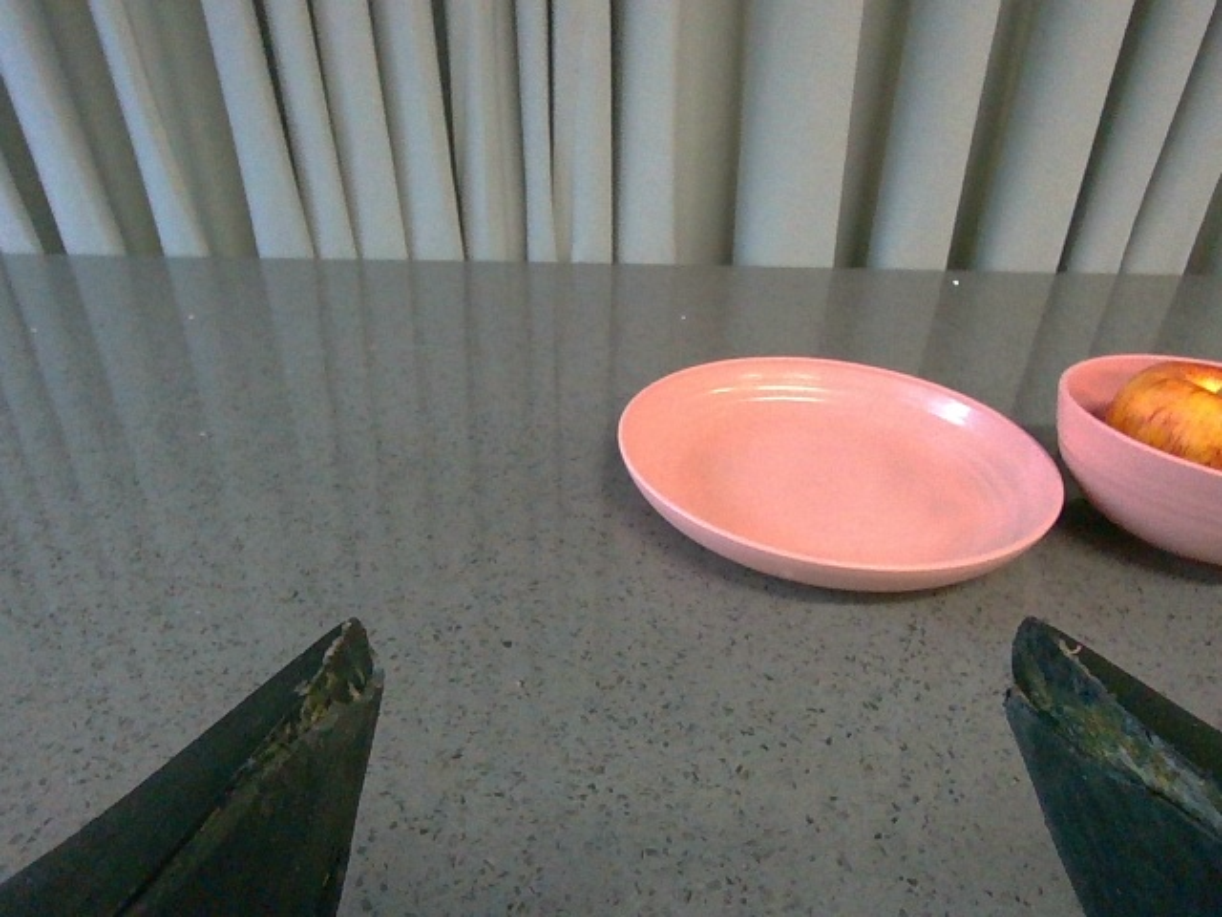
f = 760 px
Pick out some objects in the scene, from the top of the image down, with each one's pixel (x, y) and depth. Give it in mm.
white curtain: [1041, 136]; 657 mm
orange apple: [1175, 407]; 313 mm
pink plate: [839, 474]; 365 mm
pink bowl: [1173, 503]; 284 mm

